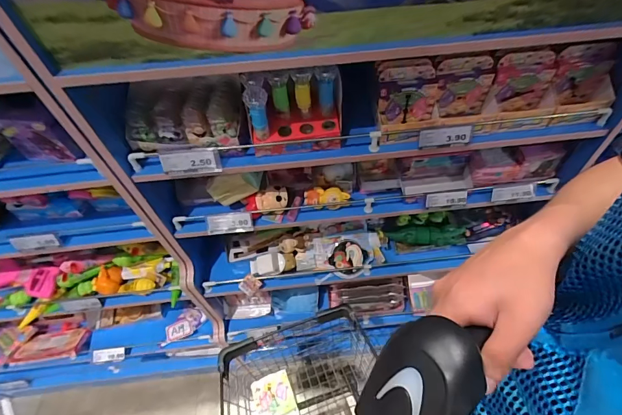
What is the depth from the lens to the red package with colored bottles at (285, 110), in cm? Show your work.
Edges: (242, 99), (342, 99)
Real size parallel to the image plane ≈ 17.1 cm
Size in pixels = 342 - 242 = 100 px
Focal length ≈ 370 px
Distance from the camera = focal length × real size / size in pixels = 370 × 17.1 / 100 = 63.3 cm
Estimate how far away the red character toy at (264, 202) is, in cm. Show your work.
Edges: (245, 205), (289, 199)
Real size parallel to the image plane ≈ 9.7 cm
Size in pixels = √((289 - 245)² + (205 - 199)²) = 44 px
Distance from the camera = focal length × real size / size in pixels = 370 × 9.7 / 44 = 81.6 cm
